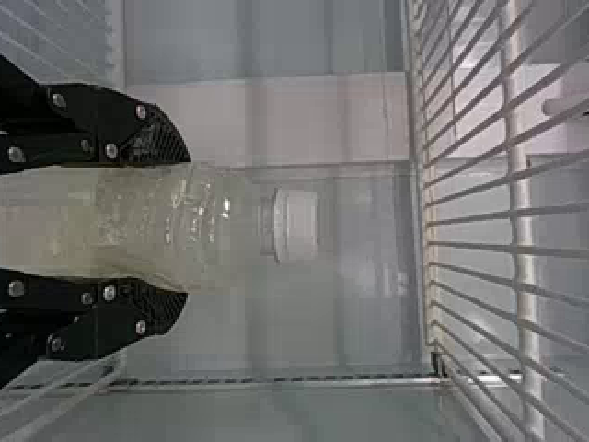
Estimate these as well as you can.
Prompt: how about point [547, 81], is it farther than 40 cm from the camera
Reply YES or NO.
Response: NO

Prompt: hey which is further back, point [374, 255] or point [521, 157]
Response: point [374, 255]

Prompt: Point [326, 188] or point [137, 196]: which one is nearer the camera?
Response: point [137, 196]

